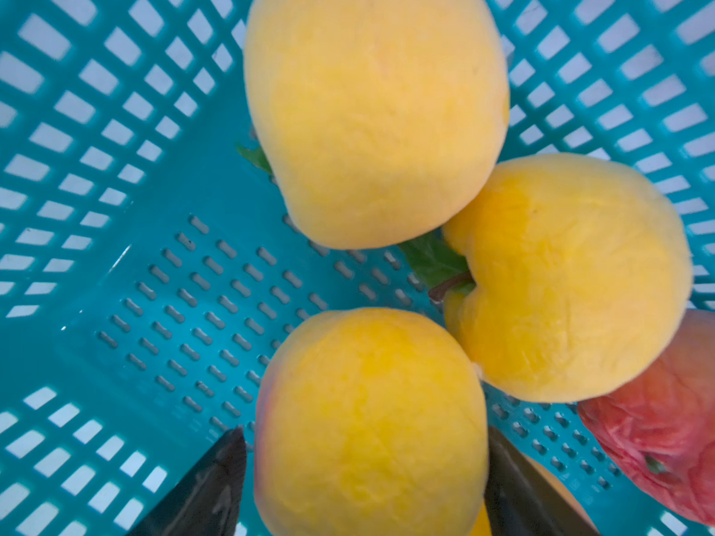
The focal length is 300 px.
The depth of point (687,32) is 0.08 m.
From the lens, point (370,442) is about 0.06 m away.
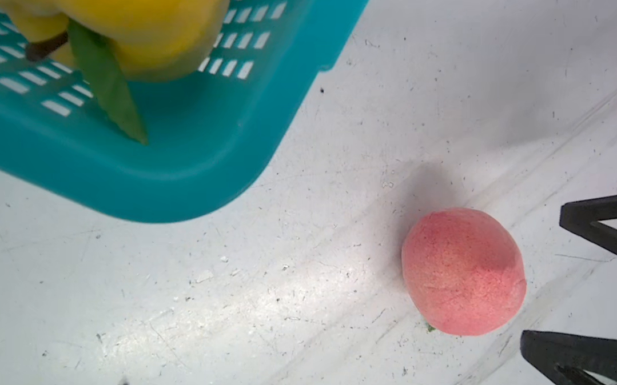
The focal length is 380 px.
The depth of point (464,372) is 0.32 m.
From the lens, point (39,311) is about 0.19 m away.
